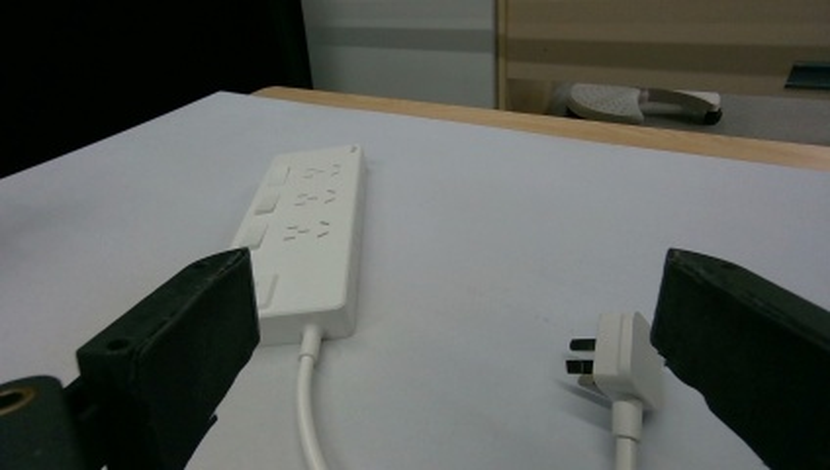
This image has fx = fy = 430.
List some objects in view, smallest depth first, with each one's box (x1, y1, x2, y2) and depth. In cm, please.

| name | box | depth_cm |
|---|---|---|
| white power plug | [568, 313, 664, 470] | 17.3 |
| white power strip | [231, 145, 364, 345] | 30.1 |

